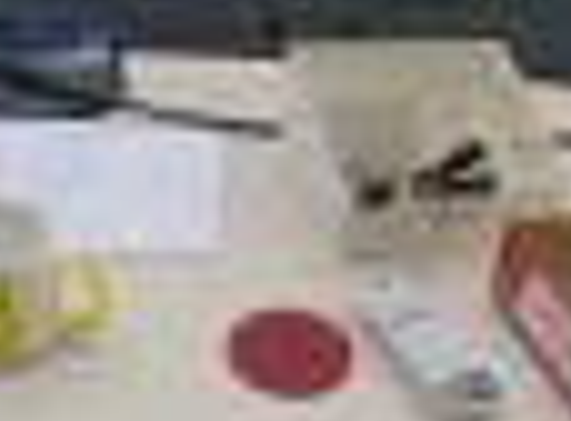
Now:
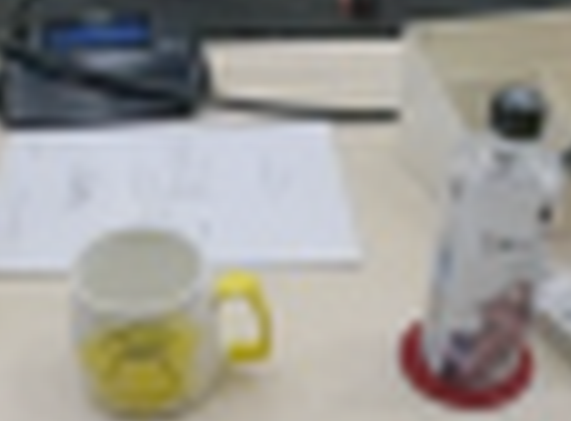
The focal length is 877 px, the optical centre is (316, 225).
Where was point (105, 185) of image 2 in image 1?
[7, 169]
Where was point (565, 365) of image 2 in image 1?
[386, 366]
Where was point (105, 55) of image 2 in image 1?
[33, 54]
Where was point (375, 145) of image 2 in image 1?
[260, 156]
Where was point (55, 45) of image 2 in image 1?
out of view
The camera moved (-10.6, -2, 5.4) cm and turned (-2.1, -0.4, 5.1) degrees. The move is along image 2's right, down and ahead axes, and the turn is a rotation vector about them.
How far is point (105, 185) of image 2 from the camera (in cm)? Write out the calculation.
Match in image 1: (7, 169)
Lens distortion: too large to triangulate
Depth by eye ~ 71.8 cm
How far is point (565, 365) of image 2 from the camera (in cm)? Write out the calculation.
Match in image 1: (386, 366)
Lens distortion: too large to triangulate
Depth by eye ~ 57.3 cm
